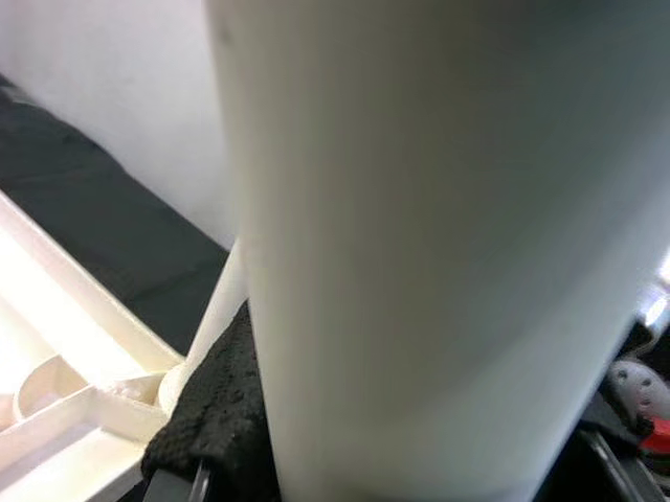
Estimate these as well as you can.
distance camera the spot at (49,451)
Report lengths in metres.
0.236 m
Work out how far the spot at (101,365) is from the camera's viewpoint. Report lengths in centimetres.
29.3 cm
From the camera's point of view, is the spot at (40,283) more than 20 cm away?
yes
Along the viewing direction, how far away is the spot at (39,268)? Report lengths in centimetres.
34.0 cm
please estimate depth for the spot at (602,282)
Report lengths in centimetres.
5.3 cm
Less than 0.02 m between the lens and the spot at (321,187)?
no
